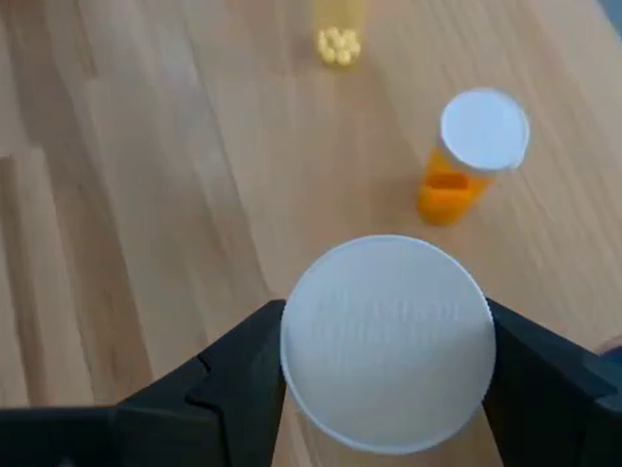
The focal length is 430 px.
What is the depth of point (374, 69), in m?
0.202
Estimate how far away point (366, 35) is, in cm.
20.7
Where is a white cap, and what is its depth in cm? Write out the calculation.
Location: (388, 341)
Endpoints: (388, 235), (388, 454)
Size in pixels = 454 - 235 = 219 px
True size ≈ 4.4 cm
Depth = focal length × true size / size in pixels = 430 × 4.4 / 219 = 8.6 cm
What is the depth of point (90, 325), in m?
0.319
